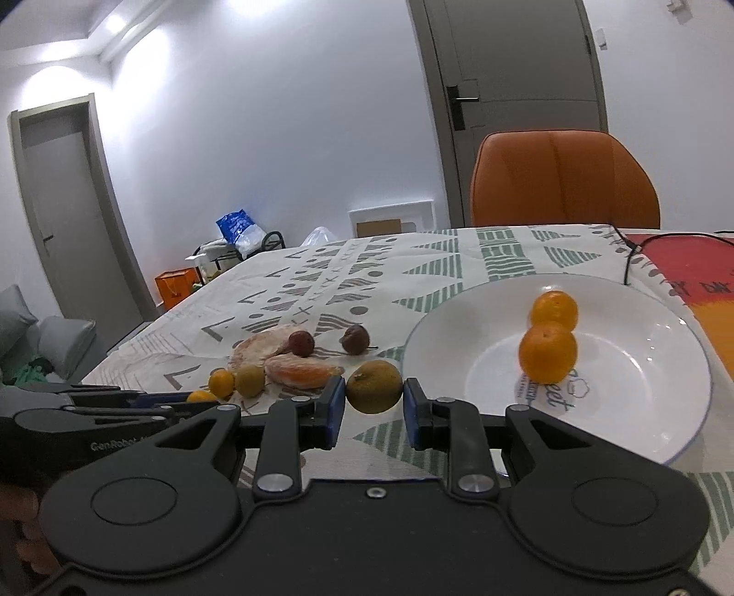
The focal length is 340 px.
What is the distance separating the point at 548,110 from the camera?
1.319 m

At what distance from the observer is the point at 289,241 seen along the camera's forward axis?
80.57 inches

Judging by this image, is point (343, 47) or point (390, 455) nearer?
point (390, 455)

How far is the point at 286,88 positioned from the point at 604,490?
2046 millimetres

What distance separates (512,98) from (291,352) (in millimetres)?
1633

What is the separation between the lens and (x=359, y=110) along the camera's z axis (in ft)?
5.178

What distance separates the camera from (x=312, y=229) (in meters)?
1.966

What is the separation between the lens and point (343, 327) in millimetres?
340

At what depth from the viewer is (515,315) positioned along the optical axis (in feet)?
0.890

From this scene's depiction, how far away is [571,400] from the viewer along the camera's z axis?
19.0 cm

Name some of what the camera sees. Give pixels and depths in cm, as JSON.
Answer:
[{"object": "plate", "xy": [642, 413], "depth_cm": 15.5}]

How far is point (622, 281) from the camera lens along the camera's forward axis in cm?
30.0

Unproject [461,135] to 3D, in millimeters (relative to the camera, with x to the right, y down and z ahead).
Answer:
(420, -823, 1511)

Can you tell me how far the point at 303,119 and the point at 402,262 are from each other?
1.601m

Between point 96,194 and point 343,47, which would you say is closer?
point 343,47

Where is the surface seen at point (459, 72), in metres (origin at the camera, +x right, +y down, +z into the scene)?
(0.402, -1.117, 1.355)

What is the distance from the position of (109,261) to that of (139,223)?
16.24 inches

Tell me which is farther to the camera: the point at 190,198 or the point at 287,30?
the point at 190,198
